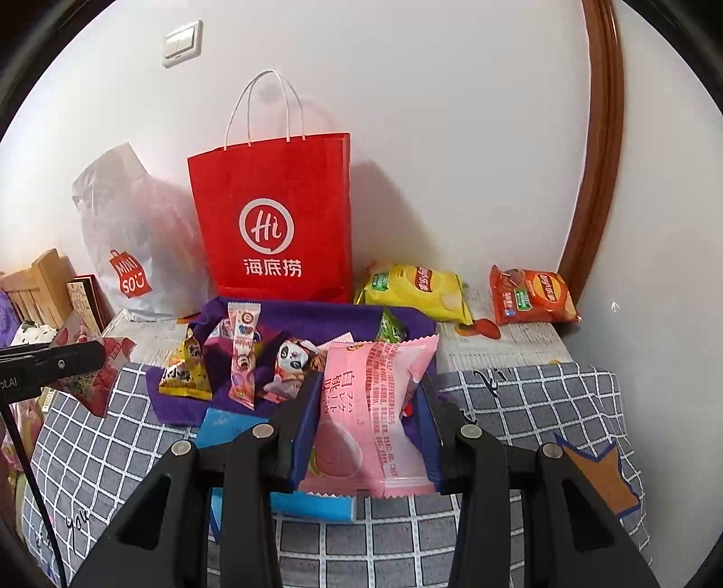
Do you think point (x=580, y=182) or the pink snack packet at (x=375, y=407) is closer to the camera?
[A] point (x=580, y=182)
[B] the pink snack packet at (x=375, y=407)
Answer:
[B]
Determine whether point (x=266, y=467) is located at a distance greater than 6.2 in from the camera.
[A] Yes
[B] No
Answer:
[B]
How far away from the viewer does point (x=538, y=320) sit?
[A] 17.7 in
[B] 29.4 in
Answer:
[A]
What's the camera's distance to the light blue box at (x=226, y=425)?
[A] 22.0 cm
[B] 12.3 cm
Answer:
[A]
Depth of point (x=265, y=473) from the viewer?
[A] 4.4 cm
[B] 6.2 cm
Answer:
[B]
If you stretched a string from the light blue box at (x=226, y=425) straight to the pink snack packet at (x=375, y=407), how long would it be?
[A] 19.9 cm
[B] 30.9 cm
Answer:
[A]
